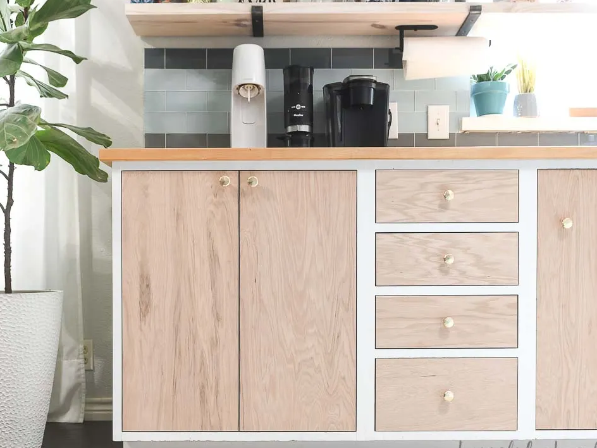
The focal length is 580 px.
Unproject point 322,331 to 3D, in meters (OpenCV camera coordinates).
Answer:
(0.07, 0.32, 1.73)

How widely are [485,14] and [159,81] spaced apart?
49.2 inches

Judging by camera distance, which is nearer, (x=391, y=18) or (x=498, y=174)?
(x=498, y=174)

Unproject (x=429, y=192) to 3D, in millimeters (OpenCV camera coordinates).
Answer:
(391, -96, 1727)

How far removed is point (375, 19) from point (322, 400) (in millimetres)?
1323

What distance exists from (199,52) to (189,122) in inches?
10.8

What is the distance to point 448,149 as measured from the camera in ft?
5.57

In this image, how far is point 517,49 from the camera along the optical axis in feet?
7.42

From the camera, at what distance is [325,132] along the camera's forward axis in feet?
7.36

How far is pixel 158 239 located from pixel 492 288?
1008 mm

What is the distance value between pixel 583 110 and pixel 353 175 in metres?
1.06

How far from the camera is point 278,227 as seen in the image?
1.74 meters

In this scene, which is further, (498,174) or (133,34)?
(133,34)

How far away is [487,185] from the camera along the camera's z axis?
1722 millimetres

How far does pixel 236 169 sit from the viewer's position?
175cm

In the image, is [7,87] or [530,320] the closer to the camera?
[530,320]

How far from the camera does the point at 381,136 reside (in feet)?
6.55

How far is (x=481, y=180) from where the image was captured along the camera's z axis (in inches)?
67.8

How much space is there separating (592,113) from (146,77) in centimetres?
171

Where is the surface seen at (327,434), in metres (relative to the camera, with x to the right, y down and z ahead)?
(0.09, 0.63, 1.72)

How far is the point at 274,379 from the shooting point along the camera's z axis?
173 cm
